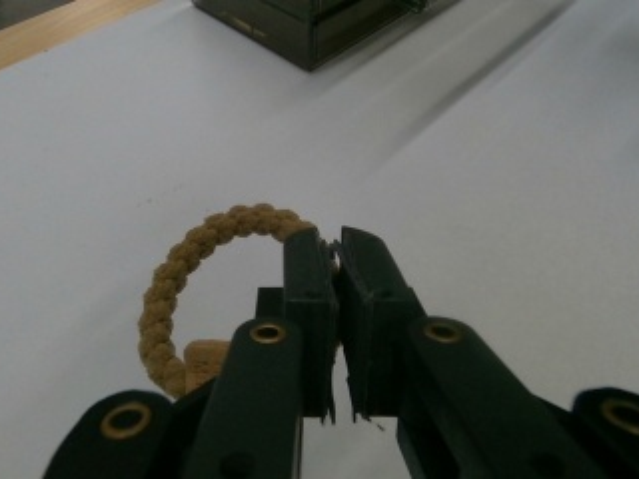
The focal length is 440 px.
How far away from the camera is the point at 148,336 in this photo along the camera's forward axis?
9.9 centimetres

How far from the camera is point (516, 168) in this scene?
10.15 inches

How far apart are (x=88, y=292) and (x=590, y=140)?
0.295 metres

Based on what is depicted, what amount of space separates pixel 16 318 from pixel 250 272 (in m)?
0.109

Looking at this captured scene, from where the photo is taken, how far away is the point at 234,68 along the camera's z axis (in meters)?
0.301

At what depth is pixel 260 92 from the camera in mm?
288

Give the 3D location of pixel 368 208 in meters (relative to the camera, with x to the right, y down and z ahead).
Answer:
(0.026, -0.017, 0.235)

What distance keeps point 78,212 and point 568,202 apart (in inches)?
10.40

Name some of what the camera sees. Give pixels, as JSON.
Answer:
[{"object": "braided tan ring", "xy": [178, 260]}]

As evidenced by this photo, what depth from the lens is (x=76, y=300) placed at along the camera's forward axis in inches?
7.64

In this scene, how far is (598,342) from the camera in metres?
0.198

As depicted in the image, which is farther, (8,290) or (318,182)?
(318,182)

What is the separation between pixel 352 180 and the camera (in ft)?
0.809

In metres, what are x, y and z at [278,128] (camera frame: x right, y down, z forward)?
(-0.026, -0.069, 0.268)

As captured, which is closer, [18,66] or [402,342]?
[402,342]

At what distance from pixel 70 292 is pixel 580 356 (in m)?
0.230

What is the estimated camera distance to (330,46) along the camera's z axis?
0.300 meters

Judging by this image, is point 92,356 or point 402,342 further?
point 92,356
